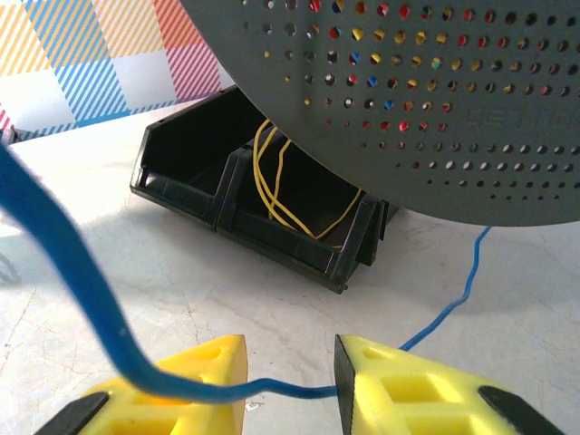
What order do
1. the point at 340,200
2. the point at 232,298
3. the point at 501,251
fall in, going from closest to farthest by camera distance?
the point at 232,298 → the point at 501,251 → the point at 340,200

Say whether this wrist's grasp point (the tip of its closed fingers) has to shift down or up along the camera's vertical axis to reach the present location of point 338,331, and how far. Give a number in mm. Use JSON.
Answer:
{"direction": "down", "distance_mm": 45}

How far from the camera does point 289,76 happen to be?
0.232 ft

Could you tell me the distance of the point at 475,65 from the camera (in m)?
0.071

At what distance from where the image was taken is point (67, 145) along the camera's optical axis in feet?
1.654

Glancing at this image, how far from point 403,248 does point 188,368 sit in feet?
0.886

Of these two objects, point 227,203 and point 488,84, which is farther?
point 227,203

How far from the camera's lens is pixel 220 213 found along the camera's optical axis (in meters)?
0.296

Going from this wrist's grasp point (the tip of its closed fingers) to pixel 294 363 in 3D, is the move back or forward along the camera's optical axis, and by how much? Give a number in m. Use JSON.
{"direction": "forward", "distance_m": 0.143}

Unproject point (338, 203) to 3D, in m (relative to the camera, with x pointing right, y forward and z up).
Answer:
(0.053, 0.360, 0.015)

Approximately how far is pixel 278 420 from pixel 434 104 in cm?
20.0

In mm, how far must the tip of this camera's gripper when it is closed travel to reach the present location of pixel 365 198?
167

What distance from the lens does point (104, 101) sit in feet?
1.978

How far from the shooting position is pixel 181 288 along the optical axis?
0.290 m

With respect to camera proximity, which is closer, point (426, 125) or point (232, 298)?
point (426, 125)

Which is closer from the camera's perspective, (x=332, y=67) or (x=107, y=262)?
(x=332, y=67)

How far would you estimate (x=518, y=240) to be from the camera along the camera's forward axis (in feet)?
1.026

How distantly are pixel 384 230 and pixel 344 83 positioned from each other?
10.82 inches

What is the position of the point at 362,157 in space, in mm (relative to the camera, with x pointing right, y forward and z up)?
(17, 81, 14)

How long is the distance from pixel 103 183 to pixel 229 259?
21.4 centimetres

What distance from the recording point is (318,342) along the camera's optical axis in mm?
248

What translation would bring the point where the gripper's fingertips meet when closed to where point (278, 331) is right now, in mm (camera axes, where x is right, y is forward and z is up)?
(-7, 163, -46)

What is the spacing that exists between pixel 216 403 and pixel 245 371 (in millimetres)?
29

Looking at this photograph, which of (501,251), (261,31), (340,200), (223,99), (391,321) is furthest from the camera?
(223,99)

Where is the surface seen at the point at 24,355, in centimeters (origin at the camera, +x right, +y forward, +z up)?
(-18.6, 25.0, -9.7)

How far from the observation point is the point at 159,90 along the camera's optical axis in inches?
24.86

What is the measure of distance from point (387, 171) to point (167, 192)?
0.939ft
